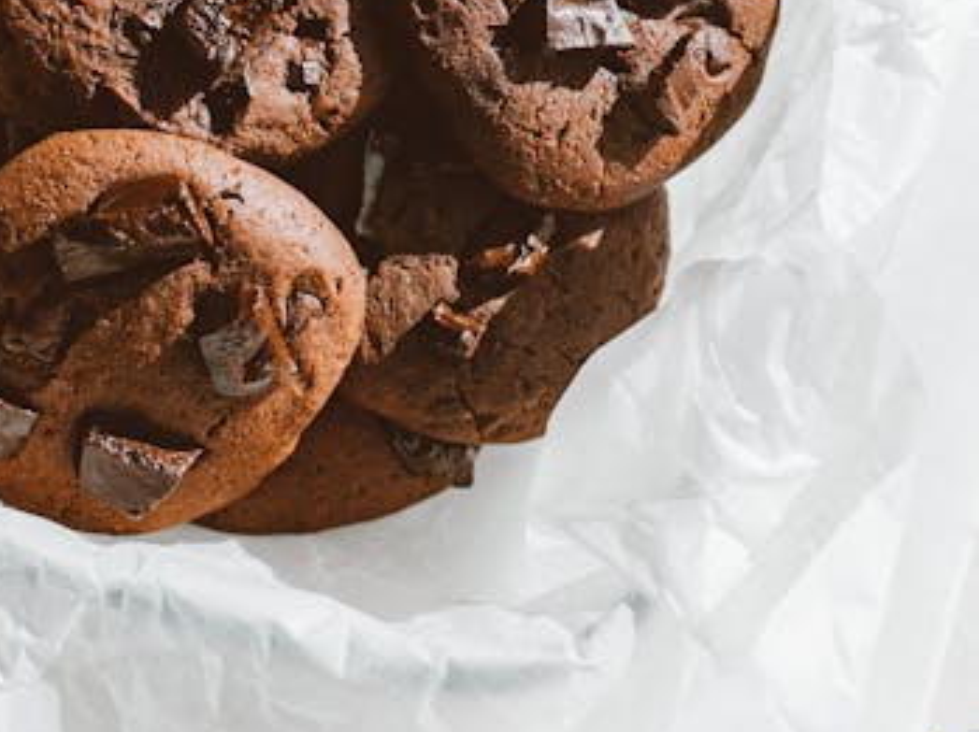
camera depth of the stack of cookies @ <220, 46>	16.2 inches.
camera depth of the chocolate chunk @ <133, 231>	15.6 inches.
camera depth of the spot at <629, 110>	16.6 inches.
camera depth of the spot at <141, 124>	16.4 inches.
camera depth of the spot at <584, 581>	16.1 inches.
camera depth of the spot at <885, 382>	15.9 inches.
